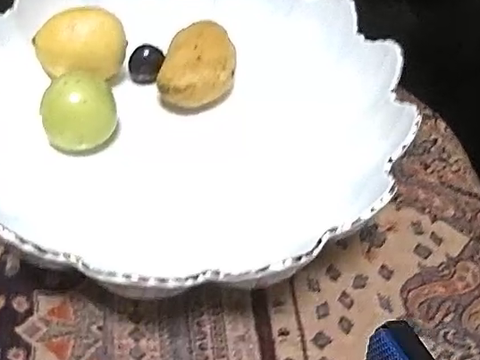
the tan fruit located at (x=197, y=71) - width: 2 inches
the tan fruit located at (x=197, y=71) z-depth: 14 inches
